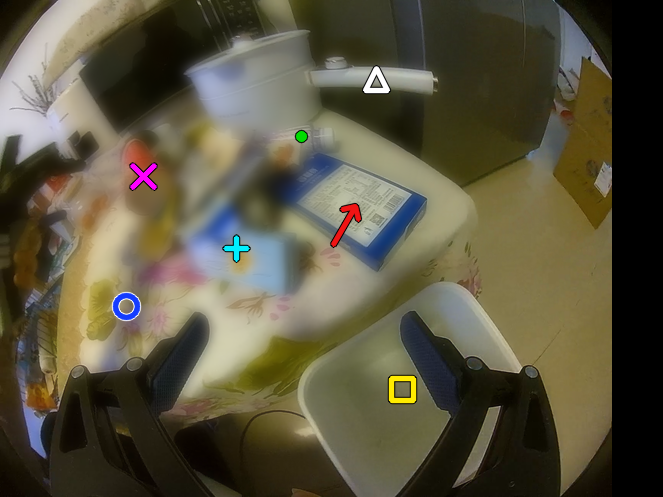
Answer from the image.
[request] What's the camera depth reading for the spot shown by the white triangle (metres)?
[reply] 0.275 metres
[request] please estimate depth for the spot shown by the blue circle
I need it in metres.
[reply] 0.262 metres
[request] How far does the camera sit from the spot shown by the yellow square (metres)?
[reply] 0.357 metres
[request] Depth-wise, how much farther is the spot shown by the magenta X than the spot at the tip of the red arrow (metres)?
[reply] 0.061 metres
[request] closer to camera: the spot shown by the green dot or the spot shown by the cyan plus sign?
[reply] the spot shown by the cyan plus sign
